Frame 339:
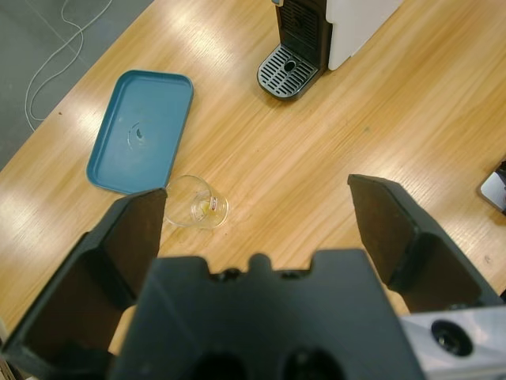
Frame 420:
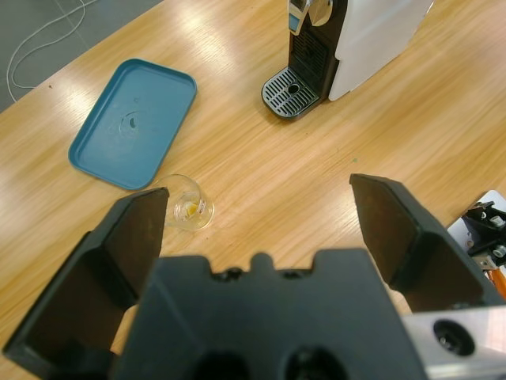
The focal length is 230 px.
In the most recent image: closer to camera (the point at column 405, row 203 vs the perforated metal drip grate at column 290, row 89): point at column 405, row 203
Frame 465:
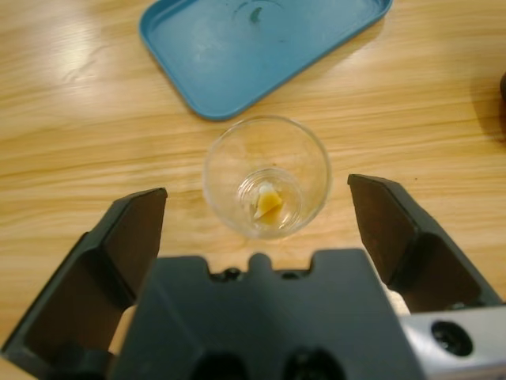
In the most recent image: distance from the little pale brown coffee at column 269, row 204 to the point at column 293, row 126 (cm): 7.9
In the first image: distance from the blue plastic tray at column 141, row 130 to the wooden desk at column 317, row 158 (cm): 32.9
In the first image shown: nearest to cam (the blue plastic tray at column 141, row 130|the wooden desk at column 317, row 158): wooden desk
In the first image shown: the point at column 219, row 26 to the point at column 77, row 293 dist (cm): 53.1
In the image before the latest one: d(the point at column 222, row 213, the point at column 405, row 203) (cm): 32.6
